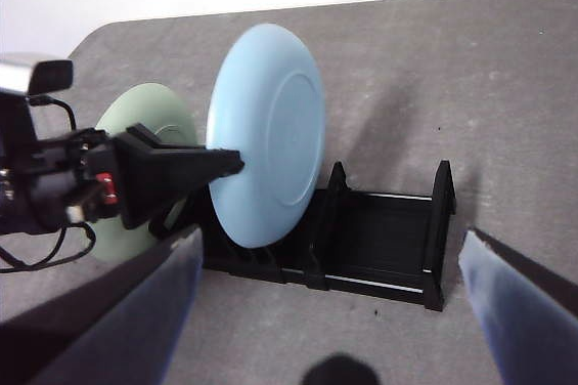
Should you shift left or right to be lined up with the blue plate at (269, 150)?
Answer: left
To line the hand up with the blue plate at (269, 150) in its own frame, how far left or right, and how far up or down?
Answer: 5.2 centimeters to the left and 6.6 centimeters down
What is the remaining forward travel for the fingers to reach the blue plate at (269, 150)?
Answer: roughly 23.8 centimeters
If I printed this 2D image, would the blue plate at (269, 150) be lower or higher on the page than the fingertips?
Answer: higher
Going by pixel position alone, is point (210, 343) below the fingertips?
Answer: yes
